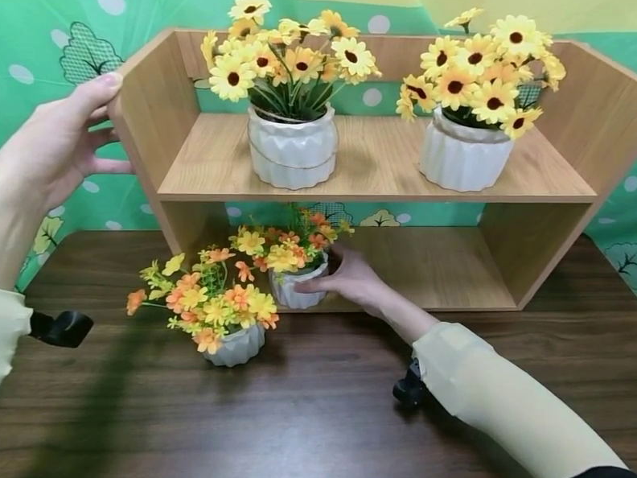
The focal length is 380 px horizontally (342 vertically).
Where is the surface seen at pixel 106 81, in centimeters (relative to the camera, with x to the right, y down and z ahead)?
(-17.6, -14.6, 31.7)

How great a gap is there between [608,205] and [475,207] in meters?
0.212

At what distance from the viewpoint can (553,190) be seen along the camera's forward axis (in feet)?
1.321

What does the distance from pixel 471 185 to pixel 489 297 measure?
0.281m

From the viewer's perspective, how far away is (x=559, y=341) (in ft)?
1.776

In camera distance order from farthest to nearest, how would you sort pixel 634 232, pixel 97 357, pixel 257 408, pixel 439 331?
pixel 634 232 → pixel 97 357 → pixel 257 408 → pixel 439 331

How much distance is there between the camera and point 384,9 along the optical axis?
417 millimetres

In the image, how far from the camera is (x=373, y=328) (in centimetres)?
56.4

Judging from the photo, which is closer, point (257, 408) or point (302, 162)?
point (302, 162)

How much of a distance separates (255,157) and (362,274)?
22.2cm

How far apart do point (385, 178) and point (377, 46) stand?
184 mm

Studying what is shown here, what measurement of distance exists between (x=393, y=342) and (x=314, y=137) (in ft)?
1.154

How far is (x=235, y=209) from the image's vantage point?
0.688m

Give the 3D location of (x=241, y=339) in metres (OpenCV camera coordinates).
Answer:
(-0.097, 0.141, 0.487)

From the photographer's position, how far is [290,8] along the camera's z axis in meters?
0.416

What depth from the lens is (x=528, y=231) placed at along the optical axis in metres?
0.534

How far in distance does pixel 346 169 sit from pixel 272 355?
0.308m

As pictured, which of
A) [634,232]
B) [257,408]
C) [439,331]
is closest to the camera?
[439,331]

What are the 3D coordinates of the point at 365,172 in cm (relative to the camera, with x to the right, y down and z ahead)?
(5.4, -8.4, 42.5)

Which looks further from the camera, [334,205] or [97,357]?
[334,205]

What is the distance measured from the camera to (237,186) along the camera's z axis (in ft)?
1.325

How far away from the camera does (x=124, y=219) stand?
2.323 ft
